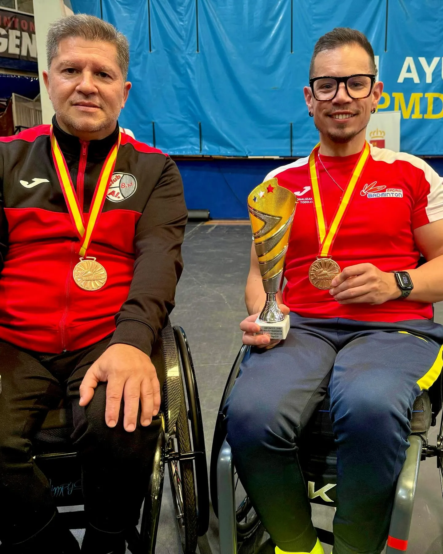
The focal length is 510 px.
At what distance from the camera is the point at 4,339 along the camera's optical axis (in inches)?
48.4

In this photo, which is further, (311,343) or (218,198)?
(218,198)

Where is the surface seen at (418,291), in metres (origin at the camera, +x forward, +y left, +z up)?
(1.26, -0.49, -0.04)

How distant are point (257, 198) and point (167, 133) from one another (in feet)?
18.4

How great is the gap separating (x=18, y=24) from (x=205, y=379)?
572 centimetres

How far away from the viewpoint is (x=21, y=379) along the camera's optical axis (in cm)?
114

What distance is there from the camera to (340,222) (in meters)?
1.33

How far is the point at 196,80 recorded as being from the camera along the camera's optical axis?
6.24 metres

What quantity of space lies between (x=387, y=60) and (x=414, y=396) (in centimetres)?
595

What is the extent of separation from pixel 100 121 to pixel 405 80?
5.81 metres

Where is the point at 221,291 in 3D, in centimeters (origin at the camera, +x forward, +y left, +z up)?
(372, 0, -11)

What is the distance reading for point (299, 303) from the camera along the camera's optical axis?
138cm

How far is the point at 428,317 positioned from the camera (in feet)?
4.33

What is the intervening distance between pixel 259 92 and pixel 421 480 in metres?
5.38

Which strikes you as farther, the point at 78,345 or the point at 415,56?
the point at 415,56

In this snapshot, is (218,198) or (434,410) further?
(218,198)

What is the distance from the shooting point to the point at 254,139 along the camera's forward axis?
638cm

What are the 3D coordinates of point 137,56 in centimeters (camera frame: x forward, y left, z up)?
(623, 103, 272)

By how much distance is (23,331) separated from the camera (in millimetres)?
1220

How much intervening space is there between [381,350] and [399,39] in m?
5.94

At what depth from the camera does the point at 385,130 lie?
610 cm
